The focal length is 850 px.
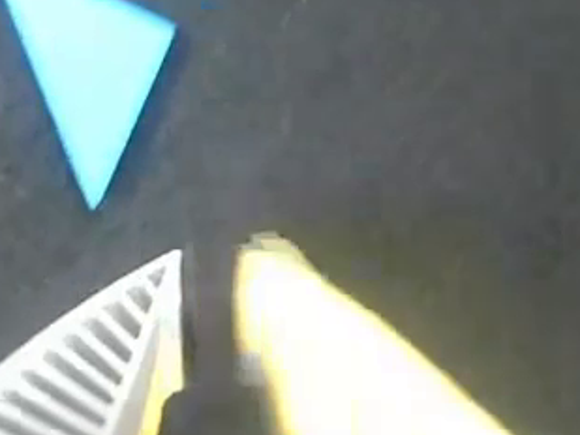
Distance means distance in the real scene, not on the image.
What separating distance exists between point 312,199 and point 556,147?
0.052 metres

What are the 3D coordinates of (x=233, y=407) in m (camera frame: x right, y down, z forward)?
(-0.011, 0.038, 0.173)

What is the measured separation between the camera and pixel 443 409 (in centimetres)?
9.7

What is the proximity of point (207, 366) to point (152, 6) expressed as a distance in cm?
7.0

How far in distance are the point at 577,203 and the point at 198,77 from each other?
0.083 metres

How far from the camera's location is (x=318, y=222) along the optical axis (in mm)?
168

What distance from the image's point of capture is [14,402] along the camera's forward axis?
0.095 m

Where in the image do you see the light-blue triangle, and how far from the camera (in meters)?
[87,64], 0.150 meters

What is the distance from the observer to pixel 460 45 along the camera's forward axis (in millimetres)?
166

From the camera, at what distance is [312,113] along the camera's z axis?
162mm

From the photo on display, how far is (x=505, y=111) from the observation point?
0.564 ft

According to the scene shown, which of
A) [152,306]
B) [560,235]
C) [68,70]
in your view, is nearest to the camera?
[152,306]

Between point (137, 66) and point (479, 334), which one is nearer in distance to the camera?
point (137, 66)

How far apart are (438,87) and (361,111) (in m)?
0.016

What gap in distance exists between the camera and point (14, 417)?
0.092 meters

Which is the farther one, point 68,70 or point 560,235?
point 560,235

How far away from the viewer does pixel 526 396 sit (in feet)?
0.620

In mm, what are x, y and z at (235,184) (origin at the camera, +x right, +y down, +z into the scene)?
(-10, -6, 162)
